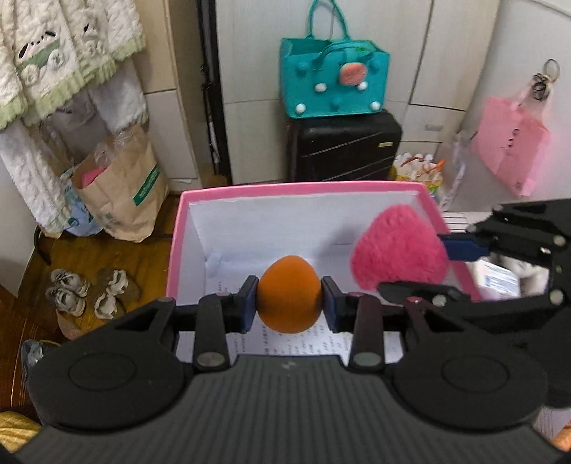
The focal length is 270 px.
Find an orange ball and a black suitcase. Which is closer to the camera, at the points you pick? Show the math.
Orange ball: at (290, 286), depth ≈ 13.0 cm
Black suitcase: at (339, 147), depth ≈ 74.3 cm
Compare the depths: 13.0 < 74.3
Closer to the camera: orange ball
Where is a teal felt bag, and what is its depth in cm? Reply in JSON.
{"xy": [326, 77], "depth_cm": 61.9}
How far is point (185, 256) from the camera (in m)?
0.18
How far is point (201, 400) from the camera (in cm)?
4.6
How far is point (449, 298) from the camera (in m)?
0.11
